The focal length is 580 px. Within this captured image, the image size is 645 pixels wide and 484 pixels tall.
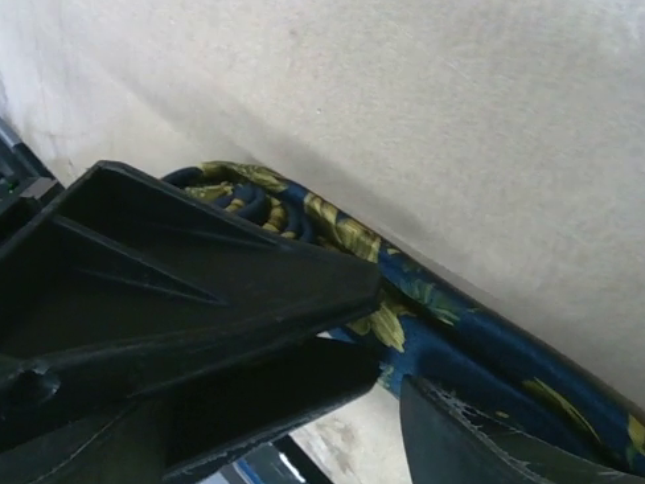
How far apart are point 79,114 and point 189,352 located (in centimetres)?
22.6

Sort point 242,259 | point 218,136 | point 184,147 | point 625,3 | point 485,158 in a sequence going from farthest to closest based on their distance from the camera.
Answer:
1. point 184,147
2. point 218,136
3. point 242,259
4. point 485,158
5. point 625,3

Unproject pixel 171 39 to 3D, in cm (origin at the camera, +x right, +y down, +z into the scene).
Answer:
(-5.2, -6.9, 19.3)

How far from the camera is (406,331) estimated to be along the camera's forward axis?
154mm

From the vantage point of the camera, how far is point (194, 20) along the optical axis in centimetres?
17.7

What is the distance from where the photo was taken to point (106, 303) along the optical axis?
0.430 ft

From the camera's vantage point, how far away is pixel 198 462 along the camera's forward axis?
143mm

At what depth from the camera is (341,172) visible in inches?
6.27

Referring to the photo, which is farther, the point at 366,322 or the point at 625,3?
the point at 366,322

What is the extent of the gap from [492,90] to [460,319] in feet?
0.188

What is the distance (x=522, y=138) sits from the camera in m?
0.113

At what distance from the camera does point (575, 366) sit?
0.130 m

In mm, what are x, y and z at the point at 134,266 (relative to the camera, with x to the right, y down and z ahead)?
(-45, 6, 133)

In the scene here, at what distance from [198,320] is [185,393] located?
0.034 m

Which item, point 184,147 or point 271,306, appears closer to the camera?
point 271,306

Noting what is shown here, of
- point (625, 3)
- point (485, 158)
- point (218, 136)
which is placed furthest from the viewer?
point (218, 136)

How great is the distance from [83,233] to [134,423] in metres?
0.053

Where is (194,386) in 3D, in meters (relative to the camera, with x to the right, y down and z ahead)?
(-0.035, 0.039, 0.154)

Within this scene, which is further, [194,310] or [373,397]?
[373,397]

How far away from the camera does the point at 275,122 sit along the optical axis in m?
0.171

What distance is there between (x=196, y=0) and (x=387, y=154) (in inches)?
3.17

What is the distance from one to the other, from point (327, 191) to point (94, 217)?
0.214 ft

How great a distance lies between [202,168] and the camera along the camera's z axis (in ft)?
0.645
